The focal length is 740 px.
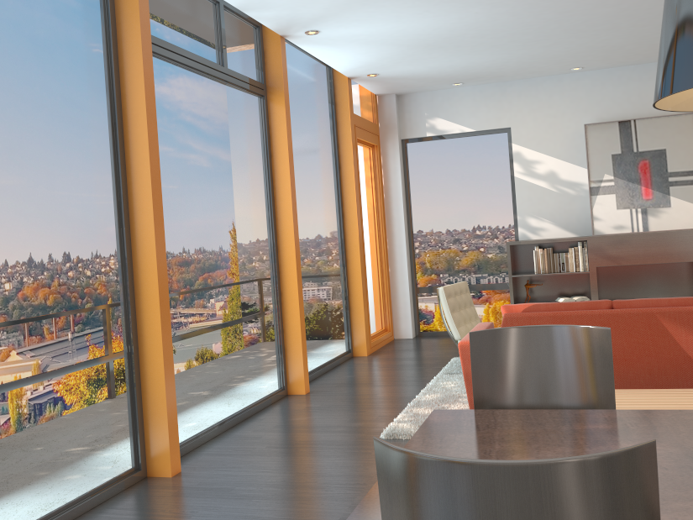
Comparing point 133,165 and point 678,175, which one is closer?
point 133,165

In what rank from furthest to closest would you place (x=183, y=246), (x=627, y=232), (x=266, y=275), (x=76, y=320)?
(x=627, y=232)
(x=266, y=275)
(x=183, y=246)
(x=76, y=320)

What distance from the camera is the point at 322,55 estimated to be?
7.25 meters

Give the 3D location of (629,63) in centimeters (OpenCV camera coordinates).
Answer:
(331, -230, 862)

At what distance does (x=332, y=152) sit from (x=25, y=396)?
17.1 ft

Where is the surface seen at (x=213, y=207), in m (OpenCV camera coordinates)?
(-0.99, -0.39, 5.53)

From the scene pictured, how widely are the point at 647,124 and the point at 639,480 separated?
8232 mm

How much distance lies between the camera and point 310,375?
7.17 m

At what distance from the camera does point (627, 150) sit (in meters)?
8.62

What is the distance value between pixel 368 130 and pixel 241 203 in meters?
3.41

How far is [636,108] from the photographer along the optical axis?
8.76m

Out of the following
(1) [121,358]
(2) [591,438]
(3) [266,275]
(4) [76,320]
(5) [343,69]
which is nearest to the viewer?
(2) [591,438]

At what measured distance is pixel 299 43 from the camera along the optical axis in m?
6.76

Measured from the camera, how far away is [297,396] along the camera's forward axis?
6502 mm

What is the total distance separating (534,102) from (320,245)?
11.3 feet

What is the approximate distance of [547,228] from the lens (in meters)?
9.13

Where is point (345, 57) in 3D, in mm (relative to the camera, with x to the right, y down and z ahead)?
(-9, -2032, 7415)

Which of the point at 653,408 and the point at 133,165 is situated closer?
the point at 653,408

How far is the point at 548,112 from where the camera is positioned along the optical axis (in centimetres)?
906

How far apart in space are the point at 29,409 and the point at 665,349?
3.45 metres

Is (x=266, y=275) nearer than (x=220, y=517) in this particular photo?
No

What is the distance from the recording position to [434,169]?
9595mm

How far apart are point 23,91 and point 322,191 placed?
14.5 ft
